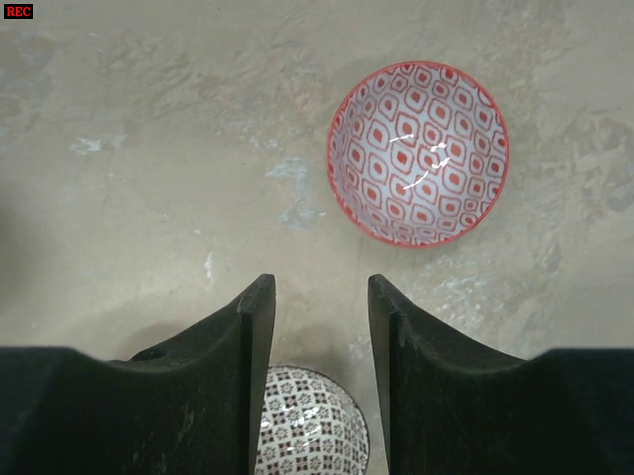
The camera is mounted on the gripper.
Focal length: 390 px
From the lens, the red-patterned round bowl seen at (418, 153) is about 29.4 cm away.
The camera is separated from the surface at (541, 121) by 30.3 cm.
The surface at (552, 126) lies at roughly 30.3 cm from the camera.
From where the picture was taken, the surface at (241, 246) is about 30.7 cm away.
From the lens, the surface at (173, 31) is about 29.6 cm away.
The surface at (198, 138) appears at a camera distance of 30.1 cm.
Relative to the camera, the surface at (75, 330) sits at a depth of 31.0 cm.
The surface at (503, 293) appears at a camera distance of 31.2 cm.
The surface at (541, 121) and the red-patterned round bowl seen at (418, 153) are 10.4 cm apart.
